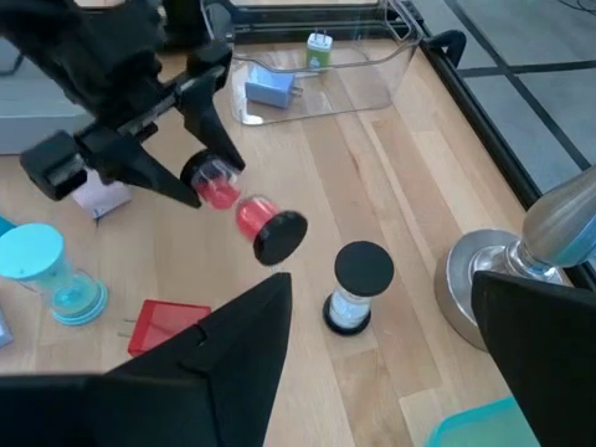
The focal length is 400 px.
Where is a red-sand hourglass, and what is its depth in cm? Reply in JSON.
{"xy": [272, 229], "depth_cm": 28.2}
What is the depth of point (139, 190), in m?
0.436
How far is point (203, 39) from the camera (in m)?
0.577
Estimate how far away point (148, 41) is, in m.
0.272
